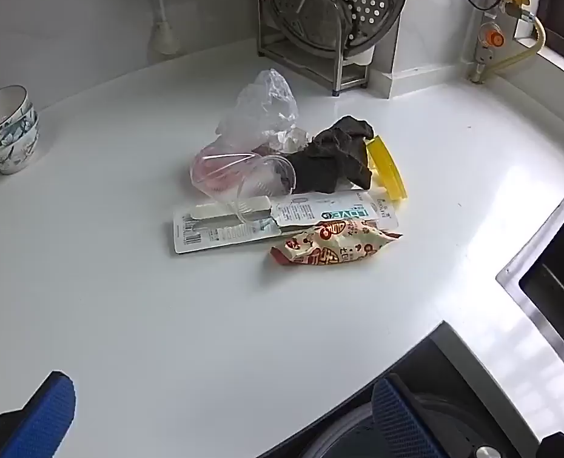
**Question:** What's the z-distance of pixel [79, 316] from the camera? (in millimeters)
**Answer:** 305 mm.

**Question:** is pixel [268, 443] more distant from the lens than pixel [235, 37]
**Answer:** No.

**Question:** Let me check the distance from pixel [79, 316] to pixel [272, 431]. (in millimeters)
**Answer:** 206 mm.

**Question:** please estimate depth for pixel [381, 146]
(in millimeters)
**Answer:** 398 mm.

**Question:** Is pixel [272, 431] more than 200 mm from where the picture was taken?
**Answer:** Yes.

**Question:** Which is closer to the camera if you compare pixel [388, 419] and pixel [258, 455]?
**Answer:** Pixel [388, 419].

